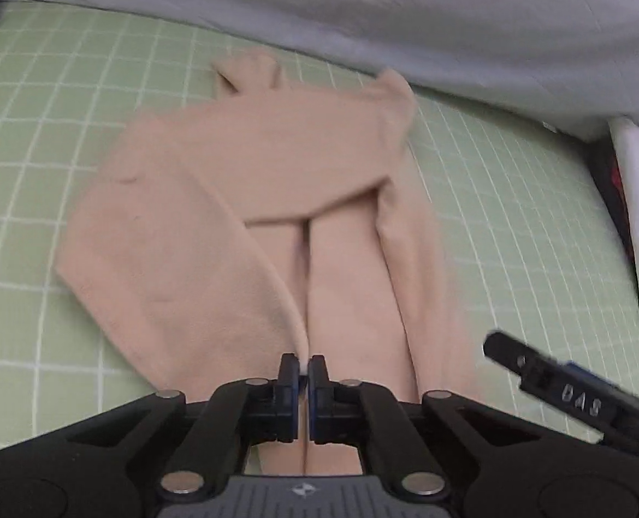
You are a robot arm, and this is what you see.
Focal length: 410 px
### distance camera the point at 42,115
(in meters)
0.252 meters

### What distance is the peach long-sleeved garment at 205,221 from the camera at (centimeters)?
22.7 centimeters

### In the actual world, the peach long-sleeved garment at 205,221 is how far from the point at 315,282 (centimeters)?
7.5 centimeters

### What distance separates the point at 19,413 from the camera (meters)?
0.164 meters

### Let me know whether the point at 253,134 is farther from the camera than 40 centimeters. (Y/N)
N

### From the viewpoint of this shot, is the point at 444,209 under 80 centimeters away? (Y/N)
Y

